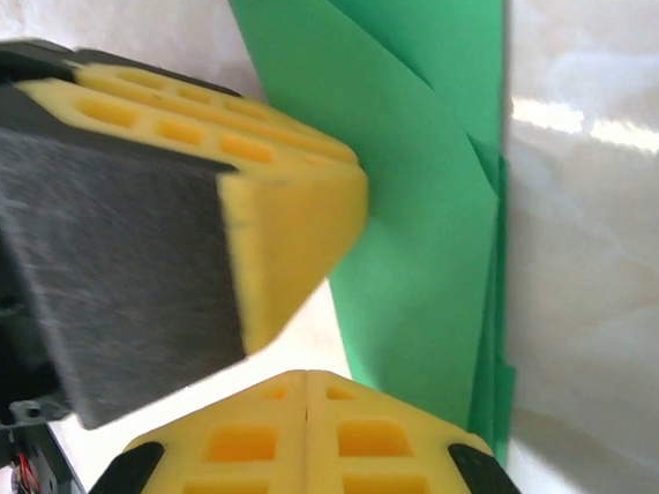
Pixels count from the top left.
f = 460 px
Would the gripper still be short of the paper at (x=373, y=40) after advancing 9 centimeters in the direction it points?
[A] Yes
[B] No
B
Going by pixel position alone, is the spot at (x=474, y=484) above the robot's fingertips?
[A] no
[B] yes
A
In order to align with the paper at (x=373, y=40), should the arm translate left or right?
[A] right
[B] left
A
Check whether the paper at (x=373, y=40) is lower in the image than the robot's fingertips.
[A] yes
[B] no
B
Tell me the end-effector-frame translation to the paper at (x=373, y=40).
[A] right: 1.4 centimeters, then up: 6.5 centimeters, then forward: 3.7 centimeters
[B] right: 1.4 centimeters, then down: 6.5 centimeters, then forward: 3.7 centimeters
A
